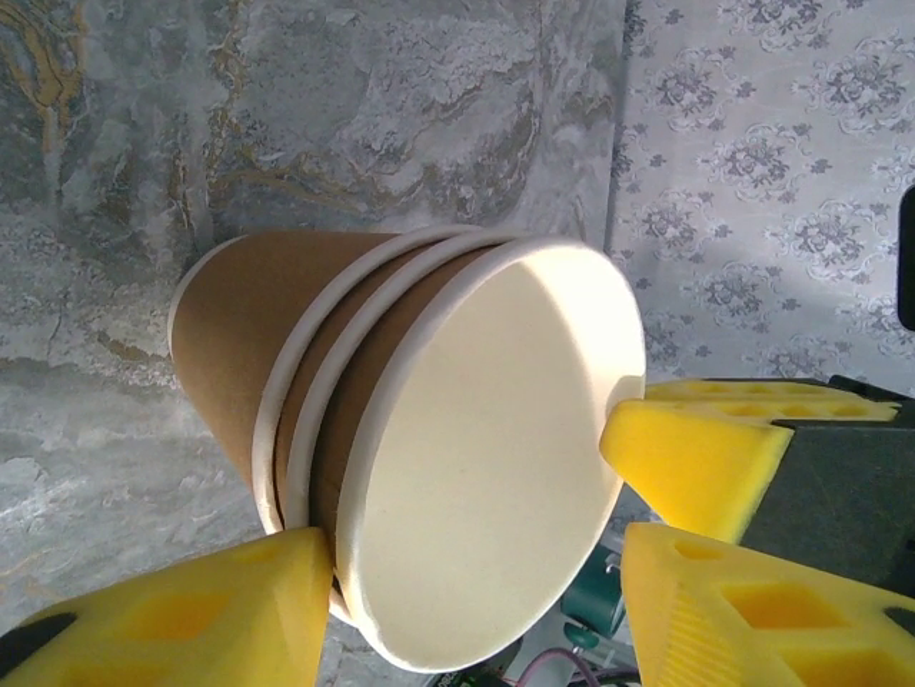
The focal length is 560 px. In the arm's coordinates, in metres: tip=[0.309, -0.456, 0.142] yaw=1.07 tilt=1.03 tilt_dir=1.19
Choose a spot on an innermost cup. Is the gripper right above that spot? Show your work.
Innermost cup: pixel (491, 494)
Where the gripper would land: (96, 394)
Gap right in the picture ≈ 0.035 m
Gap up in the picture ≈ -0.014 m
Picture right, in the arm's axes = (cos(yaw), sin(yaw)) = (cos(1.07), sin(1.07)) = (0.480, 0.877)
Picture up, in the arm's axes = (-sin(yaw), cos(yaw)) = (-0.877, 0.480)
Move = gap right × picture right + gap up × picture up = 0.035 × (0.480, 0.877) + (-0.014) × (-0.877, 0.480) = (0.029, 0.024) m
New position = tip + move = (0.309, -0.456) + (0.029, 0.024) = (0.338, -0.432) m
Distance to move = √(0.029² + 0.024²) = 0.038 m
Lined up (within 0.02 m)? 0.038 ≥ 0.02, so no
